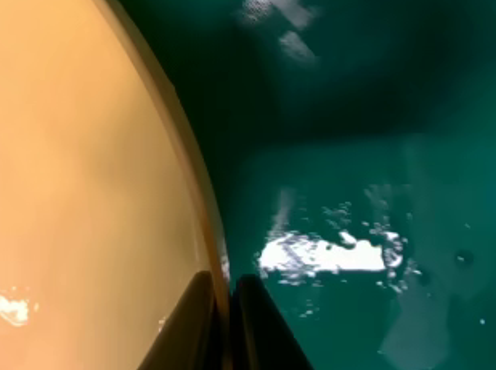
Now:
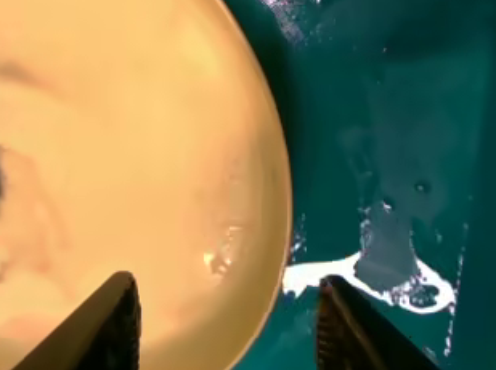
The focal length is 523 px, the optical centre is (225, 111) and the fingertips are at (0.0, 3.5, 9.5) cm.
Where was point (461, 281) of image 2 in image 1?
out of view
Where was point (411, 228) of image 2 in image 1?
[448, 306]
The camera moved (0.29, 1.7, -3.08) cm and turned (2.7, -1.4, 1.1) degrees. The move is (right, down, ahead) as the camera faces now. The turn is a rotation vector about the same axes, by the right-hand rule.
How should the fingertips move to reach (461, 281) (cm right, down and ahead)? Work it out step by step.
In image 1: out of view, so can't triangulate
Depth by eye ≈ 15.0 cm
Right of the camera = (x - centre x) * depth / focal length = (461 - 225) * 15.0 / 523 = 6.8 cm
Down from the camera = (y - centre y) * depth / focal length = (281 - 111) * 15.0 / 523 = 4.9 cm
From the fingertips = (right, down, depth) - fingertips = (6.8, 4.9, 15.0) - (0.0, 3.5, 9.5) = (6.8, 1.4, 5.5) cm
Between the fingers? no
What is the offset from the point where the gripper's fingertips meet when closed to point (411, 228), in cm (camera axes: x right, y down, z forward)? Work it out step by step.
In image 1: (448, 306)
Lens distortion: small
With the camera's turn undone = (448, 306) rotated by (-2.7, 1.4, -1.1) degrees = (472, 332)
Disparity in y = 332 - 228 = 104 px
Pixels from centre = 332 - 111 = 221 px
Depth = (focal length * move down - pixels from centre * move ahead) / disparity = (523 * 1.7 - 221 * (-3.08)) / 104 = (889.1 - (-680.68)) / 104 = 1569.78 / 104 = 15.1 cm
Right of the camera = (x - centre x) * depth / focal length = (411 - 225) * 15.1 / 523 = 5.4 cm
Down from the camera = (y - centre y) * depth / focal length = (228 - 111) * 15.1 / 523 = 3.4 cm
From the fingertips = (right, down, depth) - fingertips = (5.4, 3.4, 15.1) - (0.0, 3.5, 9.5) = (5.4, -0.1, 5.6) cm
Between the fingers? no
